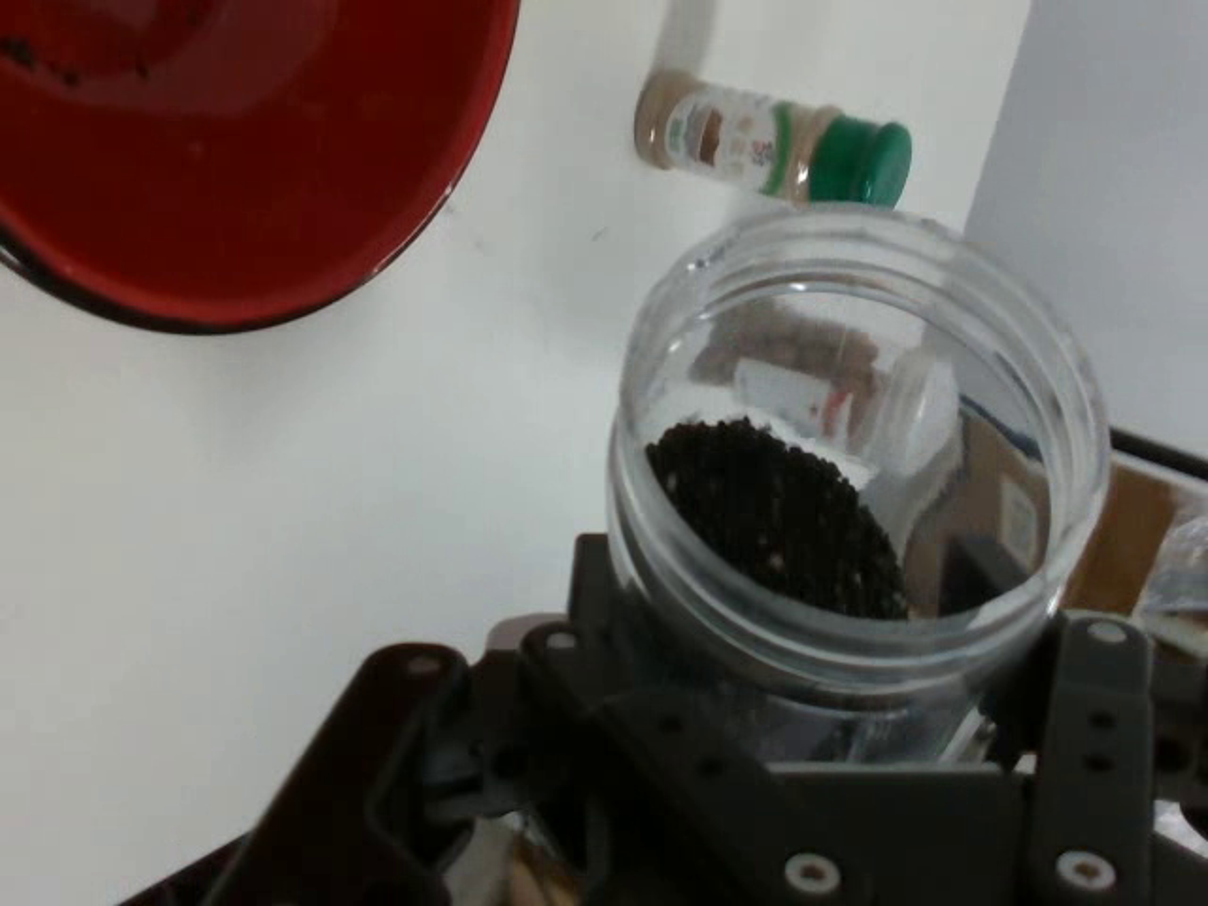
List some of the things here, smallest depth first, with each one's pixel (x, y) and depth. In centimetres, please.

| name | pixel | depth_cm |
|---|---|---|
| red bowl | [167, 165] | 26.6 |
| spice bottle | [797, 153] | 41.0 |
| cardboard box | [1140, 506] | 125.1 |

